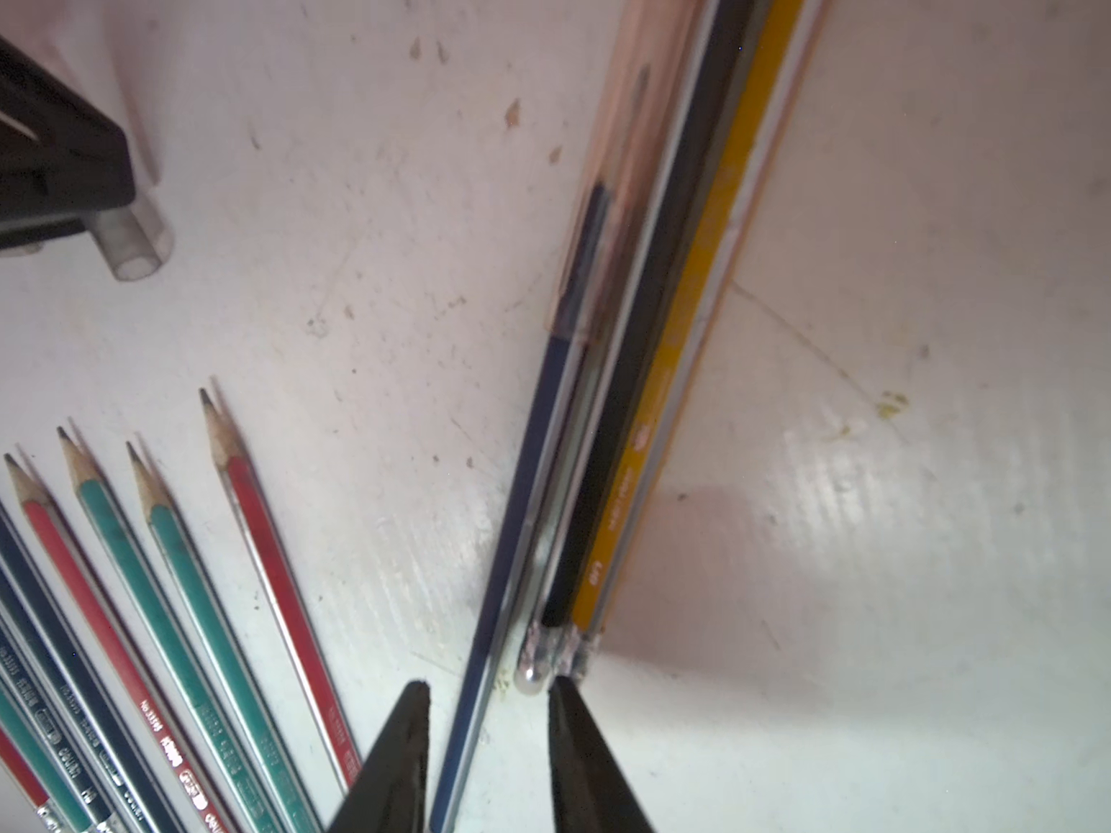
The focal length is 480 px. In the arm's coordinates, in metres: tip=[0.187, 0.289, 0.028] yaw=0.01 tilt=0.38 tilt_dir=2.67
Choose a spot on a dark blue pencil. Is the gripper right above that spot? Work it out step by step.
Dark blue pencil: at (506, 560)
Where the gripper would land: (519, 652)
Offset right in the picture ≈ -0.004 m
Offset up in the picture ≈ 0.020 m
Picture right, in the arm's axes = (cos(yaw), sin(yaw)) = (cos(0.01), sin(0.01)) = (1.000, 0.010)
Picture up, in the arm's axes = (-sin(yaw), cos(yaw)) = (-0.010, 1.000)
Move = offset right × picture right + offset up × picture up = -0.004 × (1.000, 0.010) + 0.020 × (-0.010, 1.000) = (-0.004, 0.020) m
Target = tip + move = (0.187, 0.289) + (-0.004, 0.020) = (0.183, 0.309) m
Length of the move = √((-0.004)² + 0.020²) = 0.02040 m
Lined up (within 0.02 m)? 0.02040 ≥ 0.02, so no
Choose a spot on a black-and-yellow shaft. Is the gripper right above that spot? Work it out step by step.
Black-and-yellow shaft: at (640, 447)
Where the gripper would land: (519, 652)
Offset right in the picture ≈ 0.021 m
Offset up in the picture ≈ 0.047 m
Picture right, in the arm's axes = (cos(yaw), sin(yaw)) = (cos(0.01), sin(0.01)) = (1.000, 0.010)
Picture up, in the arm's axes = (-sin(yaw), cos(yaw)) = (-0.010, 1.000)
Move = offset right × picture right + offset up × picture up = 0.021 × (1.000, 0.010) + 0.047 × (-0.010, 1.000) = (0.021, 0.047) m
Target = tip + move = (0.187, 0.289) + (0.021, 0.047) = (0.208, 0.336) m
Length of the move = √(0.021² + 0.047²) = 0.051 m
Lined up (within 0.02 m)? 0.051 ≥ 0.02, so no
